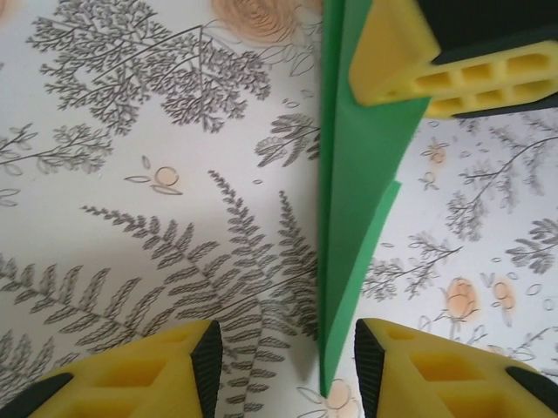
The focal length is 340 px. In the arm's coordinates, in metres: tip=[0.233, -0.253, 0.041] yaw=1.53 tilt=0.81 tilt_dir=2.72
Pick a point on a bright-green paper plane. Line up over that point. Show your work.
Bright-green paper plane: pixel (357, 200)
Going straight down, the gripper lands at: (259, 329)
Gap right in the image ≈ 0.028 m
Gap up in the image ≈ 0.043 m
Image right, in the arm's axes = (cos(yaw), sin(yaw)) = (cos(1.53), sin(1.53)) = (0.041, 0.999)
Image up, in the arm's axes = (-sin(yaw), cos(yaw)) = (-0.999, 0.041)
Move = gap right × image right + gap up × image up = 0.028 × (0.041, 0.999) + 0.043 × (-0.999, 0.041) = (-0.042, 0.030) m
Goal = tip + move = (0.233, -0.253) + (-0.042, 0.030) = (0.191, -0.223) m
Distance to move = √((-0.042)² + 0.030²) = 0.052 m
Lined up before moving (within 0.02 m)? 0.052 ≥ 0.02, so no
